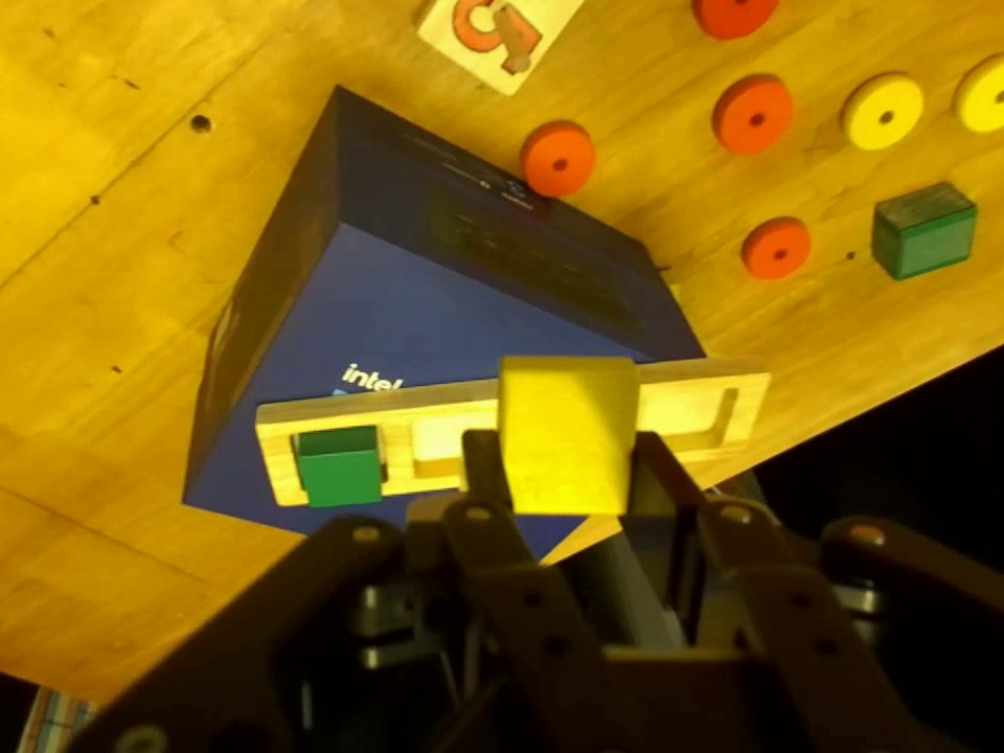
**If the small yellow square block @ [569, 434] rolls and bumps the small green block @ [342, 468], does the small green block @ [342, 468] get pushed left or right as the camera sees it?**
left

**Would a robot that believes the small green block @ [342, 468] is further left than the small yellow square block @ [569, 434] in this view be mistaken?**
no

**Towing the small yellow square block @ [569, 434] and the small green block @ [342, 468] away from the lens together, is the small green block @ [342, 468] the trailing one?**
no

**Suppose scene points in front of the lens get negative z values. Which object's z is the maximum of the two, the small yellow square block @ [569, 434] or the small green block @ [342, 468]?**
the small yellow square block

